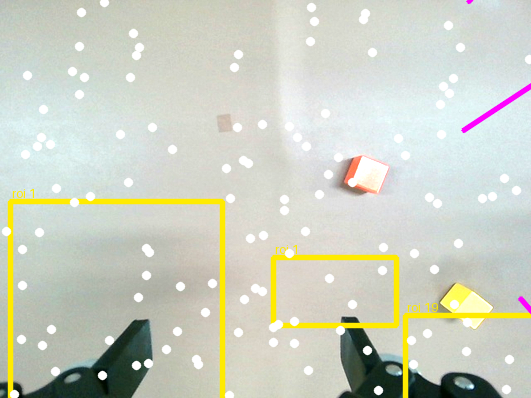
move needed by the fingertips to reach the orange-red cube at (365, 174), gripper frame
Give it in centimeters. Move 16.9 cm to the right, 7.6 cm up and 37.0 cm forward.
